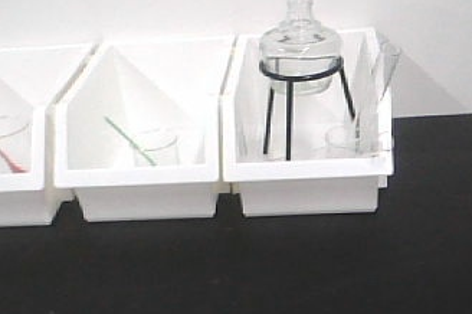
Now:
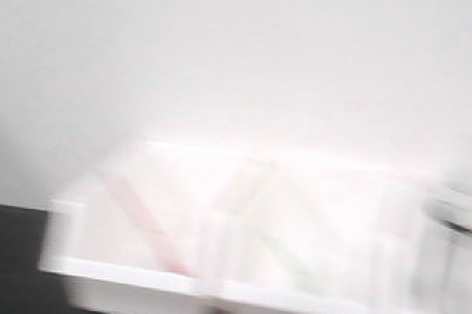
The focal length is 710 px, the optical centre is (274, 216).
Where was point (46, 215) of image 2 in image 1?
out of view
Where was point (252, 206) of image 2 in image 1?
[84, 93]
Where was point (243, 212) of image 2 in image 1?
[75, 100]
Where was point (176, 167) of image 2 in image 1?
[0, 70]
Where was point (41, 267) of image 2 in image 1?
out of view
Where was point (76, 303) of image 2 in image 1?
out of view
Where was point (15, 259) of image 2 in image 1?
out of view
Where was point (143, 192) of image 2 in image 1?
out of view
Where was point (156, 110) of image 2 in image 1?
out of view
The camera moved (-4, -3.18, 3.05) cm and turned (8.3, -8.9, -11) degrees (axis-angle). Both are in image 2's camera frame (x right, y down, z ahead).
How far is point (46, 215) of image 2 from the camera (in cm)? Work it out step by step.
Same point in image 1: out of view, so can't triangulate
Estimated depth: about 92.6 cm
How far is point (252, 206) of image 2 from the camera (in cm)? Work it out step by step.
Same point in image 1: (84, 93)
Lens distortion: small
Without the rotation = (84, 93) rotated by (-8.3, 8.9, 11) degrees = (216, 176)
Parallax in x = 216 - 252 = -36 px
Pixels from centre = 216 - 274 = -58 px
Depth = (focal length * move right - pixels from centre * move ahead) / parallax = (710 * (-4) - (-58) * 3.05) / (-36) = (-2840 - (-176.9)) / (-36) = -2663.1 / (-36) = 74.0 cm
